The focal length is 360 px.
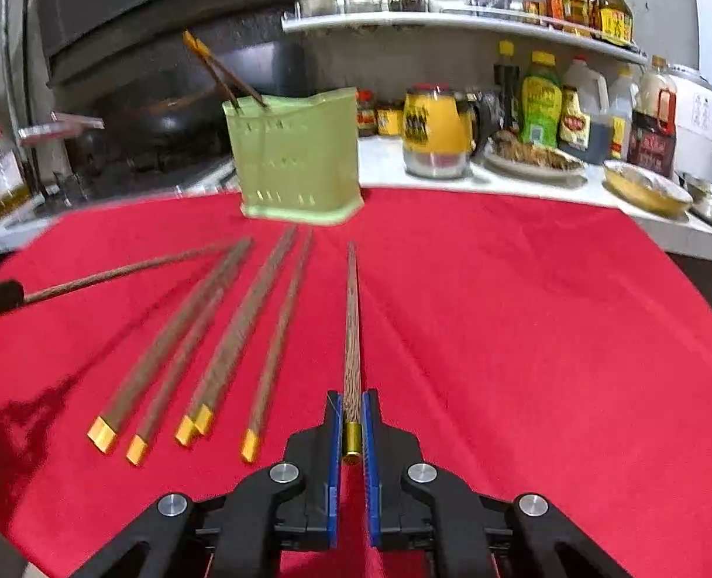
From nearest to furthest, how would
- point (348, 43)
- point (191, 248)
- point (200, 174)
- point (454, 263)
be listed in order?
point (454, 263)
point (191, 248)
point (200, 174)
point (348, 43)

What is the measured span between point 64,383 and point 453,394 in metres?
0.274

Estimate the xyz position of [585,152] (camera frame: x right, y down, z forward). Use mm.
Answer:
(516, -317, 650)

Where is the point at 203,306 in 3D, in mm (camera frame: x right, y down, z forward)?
(-121, 13, 268)

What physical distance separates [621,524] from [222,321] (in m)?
0.281

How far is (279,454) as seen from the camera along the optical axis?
0.162 meters

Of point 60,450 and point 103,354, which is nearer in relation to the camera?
point 60,450

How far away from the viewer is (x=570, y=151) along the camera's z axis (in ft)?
2.254

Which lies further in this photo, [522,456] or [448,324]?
[448,324]

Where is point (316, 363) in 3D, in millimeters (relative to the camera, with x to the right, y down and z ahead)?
(-24, 45, 213)

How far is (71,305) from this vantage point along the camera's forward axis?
28.3cm

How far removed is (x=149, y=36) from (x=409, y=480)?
1.115 meters

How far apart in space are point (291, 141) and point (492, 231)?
0.732ft

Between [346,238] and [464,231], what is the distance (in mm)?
119

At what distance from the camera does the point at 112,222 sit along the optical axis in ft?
1.498

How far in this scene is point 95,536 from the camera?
0.367ft

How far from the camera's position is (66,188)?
28.81 inches

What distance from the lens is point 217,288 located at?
285mm

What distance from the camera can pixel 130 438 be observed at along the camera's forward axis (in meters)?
0.165

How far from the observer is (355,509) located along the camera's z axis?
137 mm

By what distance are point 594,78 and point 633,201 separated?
364 millimetres

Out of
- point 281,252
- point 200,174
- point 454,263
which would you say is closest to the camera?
point 454,263

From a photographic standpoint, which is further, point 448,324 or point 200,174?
point 200,174
